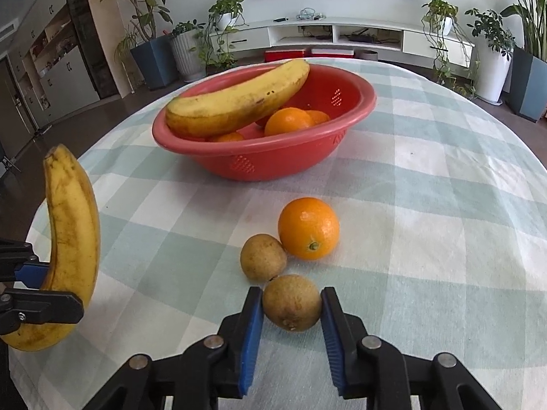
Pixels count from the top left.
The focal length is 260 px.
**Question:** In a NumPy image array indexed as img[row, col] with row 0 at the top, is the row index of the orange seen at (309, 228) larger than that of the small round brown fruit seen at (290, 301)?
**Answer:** no

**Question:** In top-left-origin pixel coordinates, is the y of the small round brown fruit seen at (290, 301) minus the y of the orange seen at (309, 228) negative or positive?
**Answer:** positive

